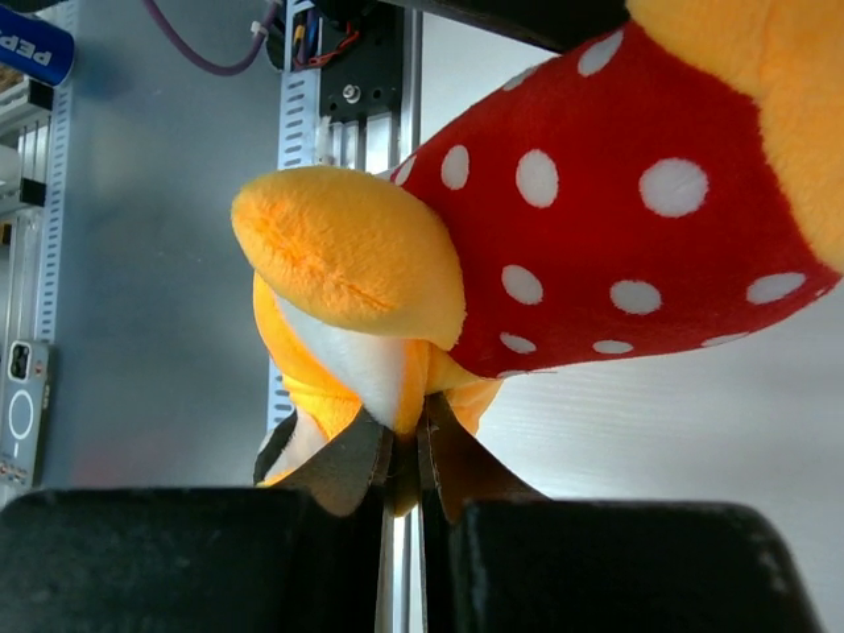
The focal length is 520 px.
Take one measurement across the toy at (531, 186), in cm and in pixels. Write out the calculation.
Physical size: about 5.5 cm
Opposite edges: (497, 90), (593, 360)
Size in the image = sqrt((593 - 497)^2 + (360 - 90)^2) = 287 px
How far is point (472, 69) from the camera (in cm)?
34.5
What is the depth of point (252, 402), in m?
0.422
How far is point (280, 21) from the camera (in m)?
0.441
